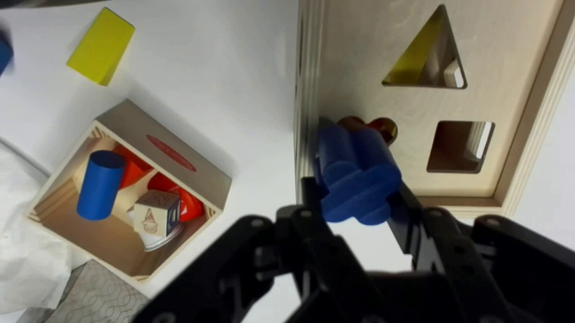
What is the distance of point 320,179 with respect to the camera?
0.495ft

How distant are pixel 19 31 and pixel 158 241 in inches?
8.81

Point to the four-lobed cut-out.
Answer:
(383, 127)

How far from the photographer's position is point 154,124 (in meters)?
0.321

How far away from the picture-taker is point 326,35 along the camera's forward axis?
16.8 centimetres

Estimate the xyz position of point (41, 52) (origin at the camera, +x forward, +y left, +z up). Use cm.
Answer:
(29.7, 22.4, 10.0)

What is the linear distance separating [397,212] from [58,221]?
0.324 meters

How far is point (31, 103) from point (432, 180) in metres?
0.365

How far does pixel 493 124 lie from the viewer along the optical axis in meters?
0.196

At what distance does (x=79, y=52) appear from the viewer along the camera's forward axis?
11.12 inches

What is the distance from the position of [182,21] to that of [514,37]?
245 mm

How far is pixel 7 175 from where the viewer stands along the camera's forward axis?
0.334 meters

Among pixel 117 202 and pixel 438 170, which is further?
pixel 117 202

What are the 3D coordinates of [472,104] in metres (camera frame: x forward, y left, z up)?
(0.189, -0.105, 0.033)

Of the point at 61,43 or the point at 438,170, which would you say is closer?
the point at 438,170

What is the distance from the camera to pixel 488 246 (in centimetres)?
11.5

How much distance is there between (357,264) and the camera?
0.302 feet

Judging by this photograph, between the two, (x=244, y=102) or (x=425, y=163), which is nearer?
(x=425, y=163)
